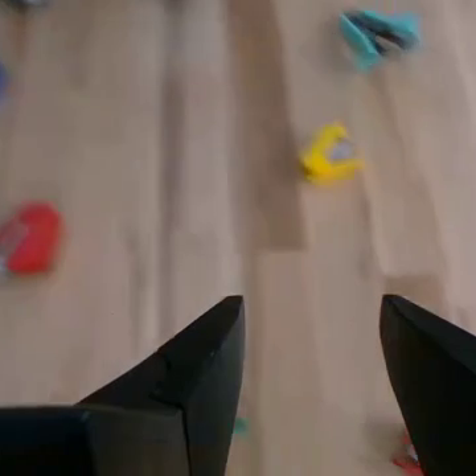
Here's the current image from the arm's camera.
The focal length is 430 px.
If a printer prints this photo starting from its top edge, which of the yellow stapler at [328, 154] or the teal staple remover at [378, 31] gets printed first?
the teal staple remover
Would a line sliding down from the top of the photo reach the yellow stapler at [328, 154] before the teal staple remover at [378, 31]?
no
Suppose the arm on whichever side of the frame is closer handles the teal staple remover at [378, 31]. Is that the left-side arm?
no
